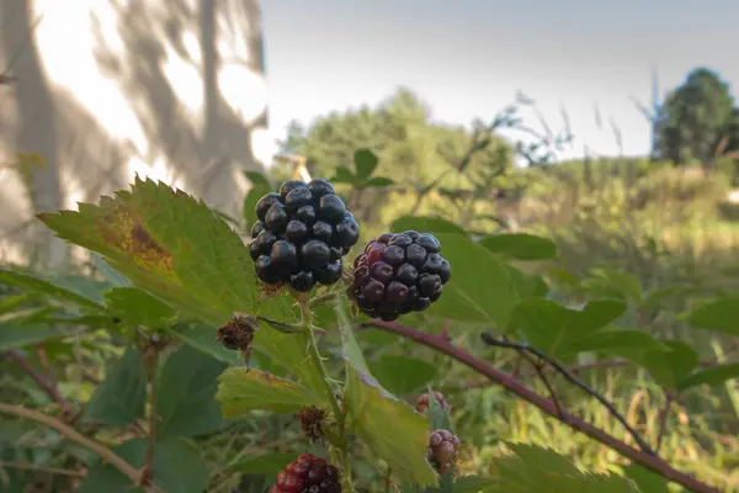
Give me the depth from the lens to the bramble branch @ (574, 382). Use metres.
Maybe 0.270 m.
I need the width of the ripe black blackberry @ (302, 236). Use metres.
Probably around 0.019 m.
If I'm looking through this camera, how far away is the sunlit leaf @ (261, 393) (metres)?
0.191 m from the camera.
